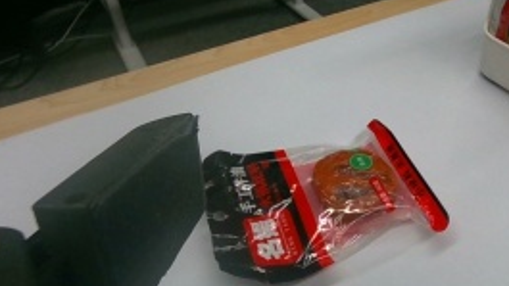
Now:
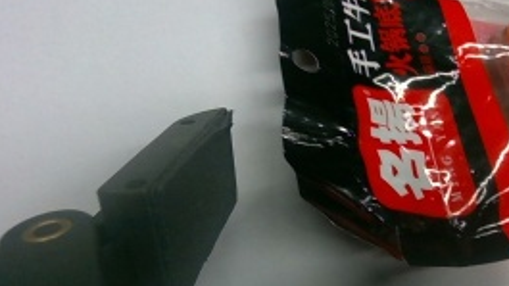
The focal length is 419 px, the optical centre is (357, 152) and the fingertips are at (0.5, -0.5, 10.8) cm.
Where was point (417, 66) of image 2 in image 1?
[273, 200]
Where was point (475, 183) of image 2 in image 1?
[303, 245]
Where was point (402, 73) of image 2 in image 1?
[266, 206]
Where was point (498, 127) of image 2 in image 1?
[311, 216]
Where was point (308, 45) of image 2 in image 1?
[220, 208]
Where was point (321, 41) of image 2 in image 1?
[226, 204]
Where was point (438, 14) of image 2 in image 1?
[280, 171]
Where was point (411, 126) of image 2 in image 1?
[273, 229]
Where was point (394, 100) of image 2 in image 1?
[264, 219]
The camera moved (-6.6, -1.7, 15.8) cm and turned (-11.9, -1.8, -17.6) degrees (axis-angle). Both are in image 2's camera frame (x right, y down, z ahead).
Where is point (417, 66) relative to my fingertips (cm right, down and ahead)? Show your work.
Match in image 1: (273, 200)
Lens distortion: small
Without the rotation = (273, 200) rotated by (11.9, 1.8, 17.6) degrees = (289, 88)
Parallax in x = 289 - 417 = -128 px
Pixels from centre = 289 - 357 = -68 px
Depth = (focal length * move right - pixels from centre * move ahead) / parallax = (419 * (-6.6) - (-68) * 15.8) / (-128) = (-2765.4 - (-1074.4)) / (-128) = -1691 / (-128) = 13.2 cm
Right of the camera = (x - centre x) * depth / focal length = (417 - 357) * 13.2 / 419 = 1.9 cm
Down from the camera = (y - centre y) * depth / focal length = (66 - 152) * 13.2 / 419 = -2.7 cm
From the fingertips = (right, down, depth) - fingertips = (1.9, -2.7, 13.2) - (0.5, -0.5, 10.8) = (1.4, -2.2, 2.4) cm
Would closing now pinch that exact spot? no
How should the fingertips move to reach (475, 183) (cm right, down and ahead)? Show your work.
Match in image 1: (303, 245)
Lens distortion: small
Without the rotation = (303, 245) rotated by (11.9, 1.8, 17.6) degrees = (305, 140)
Parallax in x = 305 - 475 = -170 px
Pixels from centre = 305 - 357 = -52 px
Depth = (focal length * move right - pixels from centre * move ahead) / parallax = (419 * (-6.6) - (-52) * 15.8) / (-170) = (-2765.4 - (-821.6)) / (-170) = -1943.8 / (-170) = 11.4 cm
Right of the camera = (x - centre x) * depth / focal length = (475 - 357) * 11.4 / 419 = 3.2 cm
Down from the camera = (y - centre y) * depth / focal length = (183 - 152) * 11.4 / 419 = 0.8 cm
From the fingertips = (right, down, depth) - fingertips = (3.2, 0.8, 11.4) - (0.5, -0.5, 10.8) = (2.7, 1.3, 0.6) cm
Would closing now pinch that exact spot? maybe
